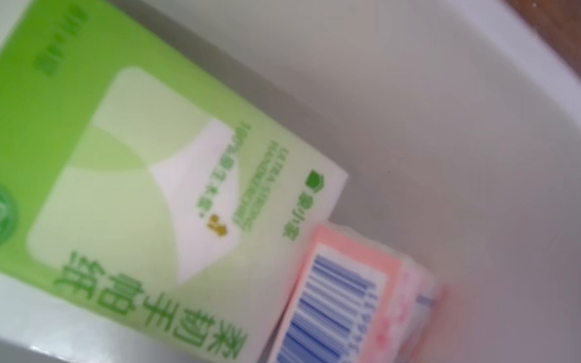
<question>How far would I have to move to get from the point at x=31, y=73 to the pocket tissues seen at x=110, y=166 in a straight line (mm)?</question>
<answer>around 22 millimeters</answer>
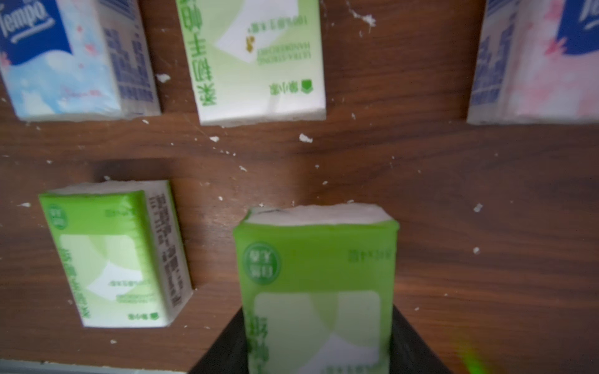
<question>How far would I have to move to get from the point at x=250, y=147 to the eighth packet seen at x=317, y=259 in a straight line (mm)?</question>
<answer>around 76 millimeters</answer>
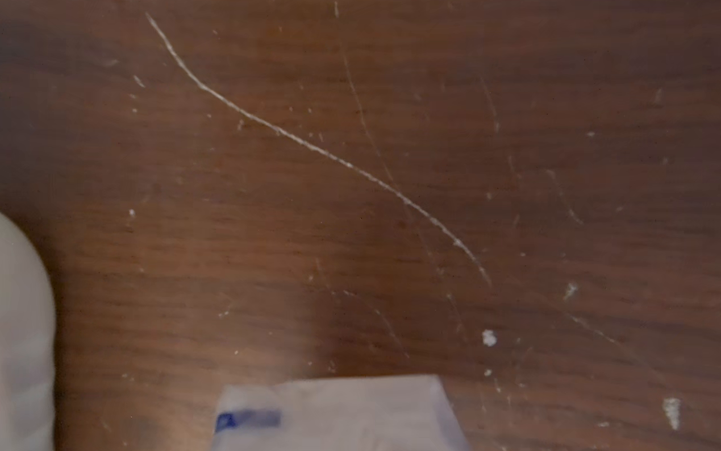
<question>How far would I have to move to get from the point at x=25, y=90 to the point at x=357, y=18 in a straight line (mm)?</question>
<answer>around 125 millimeters</answer>
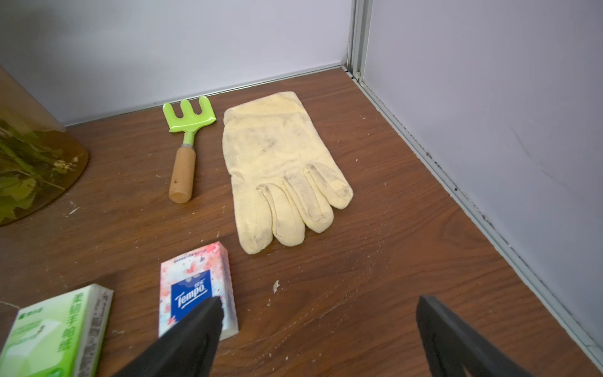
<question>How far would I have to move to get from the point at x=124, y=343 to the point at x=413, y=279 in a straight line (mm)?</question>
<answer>around 269 millimeters</answer>
